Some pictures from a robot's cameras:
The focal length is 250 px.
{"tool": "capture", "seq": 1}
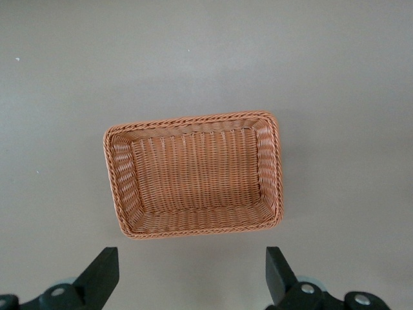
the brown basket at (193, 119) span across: 9.5 inches
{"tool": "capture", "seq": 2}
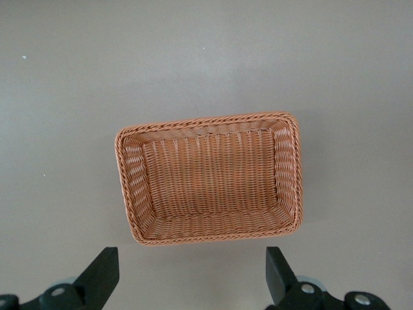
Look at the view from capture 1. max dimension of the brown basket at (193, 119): 13.4 inches
